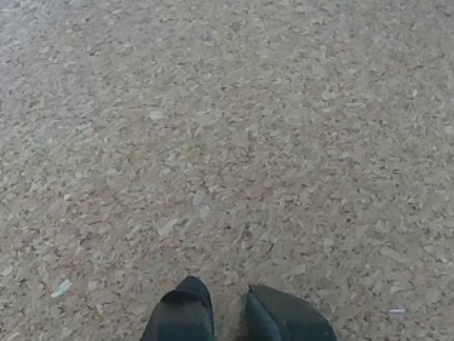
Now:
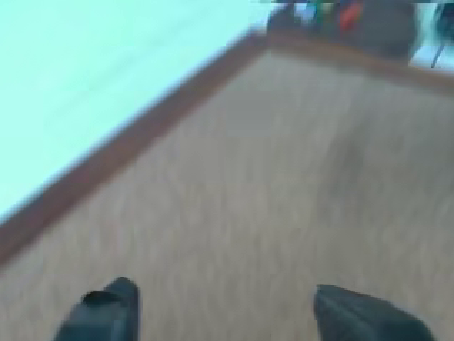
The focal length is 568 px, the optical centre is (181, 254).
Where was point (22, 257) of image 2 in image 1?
out of view
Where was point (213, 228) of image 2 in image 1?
[98, 7]
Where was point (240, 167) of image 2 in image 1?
out of view
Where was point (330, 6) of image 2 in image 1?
out of view
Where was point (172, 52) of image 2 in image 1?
out of view
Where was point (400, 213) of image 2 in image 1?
out of view
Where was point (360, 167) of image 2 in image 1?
out of view
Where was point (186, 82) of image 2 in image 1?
out of view
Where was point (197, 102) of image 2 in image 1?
out of view
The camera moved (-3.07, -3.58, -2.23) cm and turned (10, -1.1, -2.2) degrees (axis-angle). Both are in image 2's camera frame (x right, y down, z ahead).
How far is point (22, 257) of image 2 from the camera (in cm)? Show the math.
Match in image 1: out of view, so can't triangulate
Depth ≈ 19.6 cm
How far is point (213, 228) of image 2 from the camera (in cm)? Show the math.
Match in image 1: (98, 7)
Lens distortion: small
With the camera's turn undone = (98, 7) rotated by (-10, 1.1, 2.2) degrees = (121, 115)
Shift in y = 115 − 228 = -113 px
Pixels from centre = 115 − 254 = -139 px
Depth = (focal length × move down − pixels from centre × move ahead) ÷ shift = (568 × (-3.58) − (-139) × (-2.23)) ÷ (-113) = (-2033.44 − 309.97) ÷ (-113) = -2343.41 ÷ (-113) = 20.7 cm
